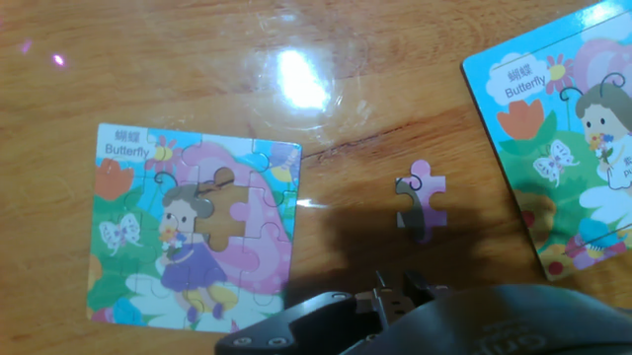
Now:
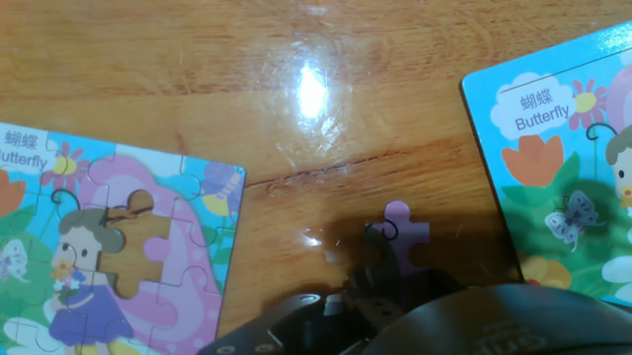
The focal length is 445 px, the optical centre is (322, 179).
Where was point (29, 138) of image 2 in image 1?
[133, 134]
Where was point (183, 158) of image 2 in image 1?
[253, 140]
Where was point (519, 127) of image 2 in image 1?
[509, 95]
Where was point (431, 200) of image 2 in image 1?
[445, 157]
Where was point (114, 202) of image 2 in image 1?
[203, 178]
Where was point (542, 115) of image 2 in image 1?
[525, 85]
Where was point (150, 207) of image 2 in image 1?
[232, 180]
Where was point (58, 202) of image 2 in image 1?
[160, 182]
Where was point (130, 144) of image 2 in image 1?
[212, 133]
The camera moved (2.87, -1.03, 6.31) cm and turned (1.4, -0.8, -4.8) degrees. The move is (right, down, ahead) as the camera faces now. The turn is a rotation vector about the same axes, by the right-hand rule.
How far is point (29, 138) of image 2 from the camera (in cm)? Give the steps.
Match in image 1: (133, 134)
Lens distortion: small
With the camera's turn undone = (133, 134) rotated by (-1.4, 0.8, 4.8) degrees = (145, 130)
Shift in x = 145 - 29 = 116 px
Pixels from centre = 145 - 322 = -177 px
Depth = (focal length × move right - pixels from centre × move ahead) / shift = (445 × 2.87 - (-177) × 6.31) / 116 = (1277.15 - (-1116.87)) / 116 = 2394.02 / 116 = 20.6 cm
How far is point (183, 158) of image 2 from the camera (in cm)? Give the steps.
Match in image 1: (253, 140)
Lens distortion: small
With the camera's turn undone = (253, 140) rotated by (-1.4, 0.8, 4.8) degrees = (263, 146)
Shift in x = 263 - 183 = 80 px
Pixels from centre = 263 - 322 = -59 px
Depth = (focal length × move right - pixels from centre × move ahead) / shift = (445 × 2.87 - (-59) × 6.31) / 80 = (1277.15 - (-372.29)) / 80 = 1649.44 / 80 = 20.6 cm
